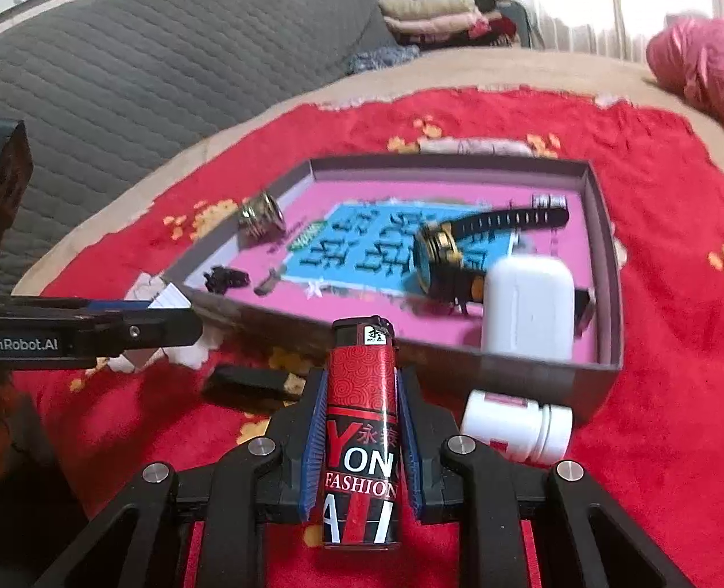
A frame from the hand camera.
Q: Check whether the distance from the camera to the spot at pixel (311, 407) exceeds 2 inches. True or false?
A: true
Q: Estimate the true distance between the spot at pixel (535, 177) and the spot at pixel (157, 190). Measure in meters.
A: Around 0.608 meters, point to point.
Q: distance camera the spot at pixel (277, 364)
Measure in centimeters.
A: Looks like 21.1 centimeters.
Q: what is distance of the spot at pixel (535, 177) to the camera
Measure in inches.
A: The spot at pixel (535, 177) sits about 11.1 inches away.
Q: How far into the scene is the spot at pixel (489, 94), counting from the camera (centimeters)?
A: Somewhere near 52.6 centimeters.
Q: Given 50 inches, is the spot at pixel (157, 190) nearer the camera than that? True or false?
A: true
